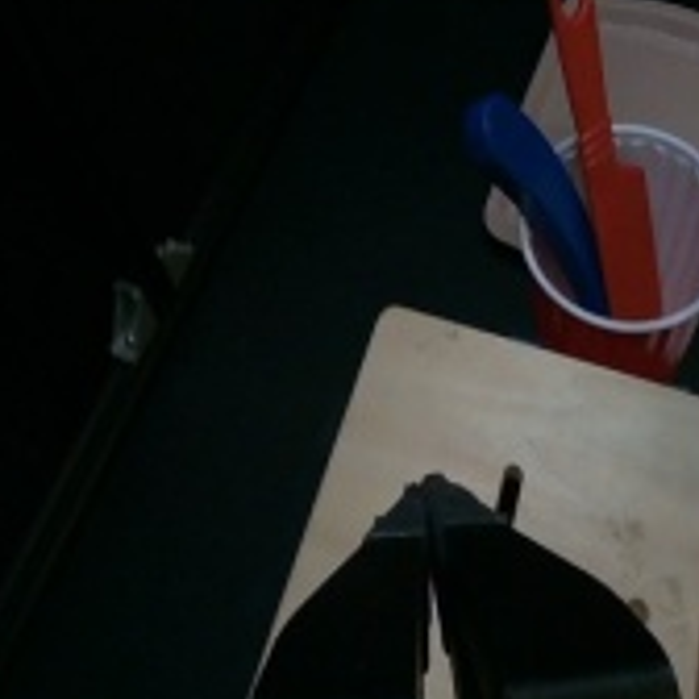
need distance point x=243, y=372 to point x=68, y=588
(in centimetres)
It's about 16.5 centimetres.
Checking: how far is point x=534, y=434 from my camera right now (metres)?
Around 0.294 metres.
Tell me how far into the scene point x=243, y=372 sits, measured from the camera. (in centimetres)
50.6 centimetres or so.
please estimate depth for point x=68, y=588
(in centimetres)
Maybe 45.7 centimetres.
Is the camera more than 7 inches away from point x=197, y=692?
Yes
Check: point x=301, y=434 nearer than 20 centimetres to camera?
No
